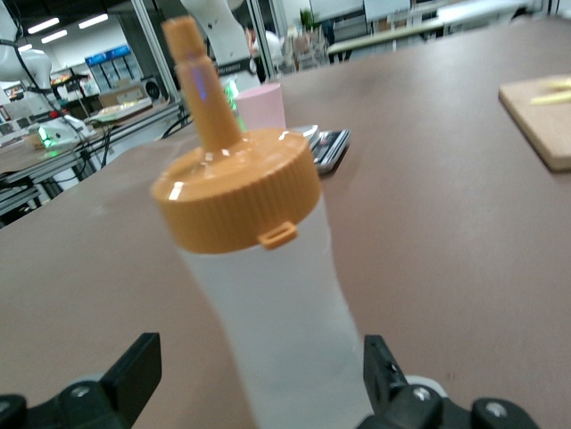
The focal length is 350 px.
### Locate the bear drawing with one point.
no bear drawing in this image

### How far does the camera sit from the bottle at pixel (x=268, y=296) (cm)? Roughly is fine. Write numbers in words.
twelve centimetres

